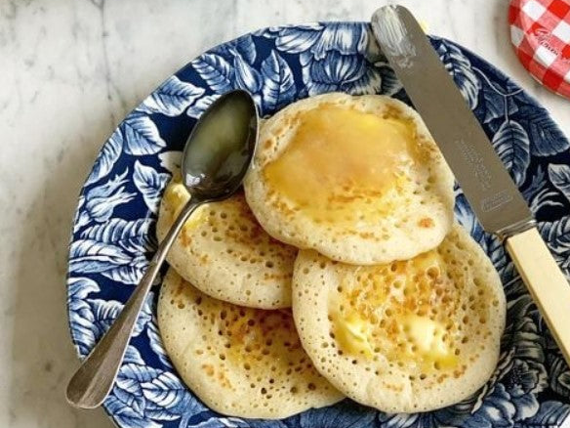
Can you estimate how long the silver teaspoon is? I'd put the silver teaspoon at 147 millimetres.
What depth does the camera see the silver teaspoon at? I'd say 654 millimetres.
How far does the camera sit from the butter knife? The depth is 635 millimetres.
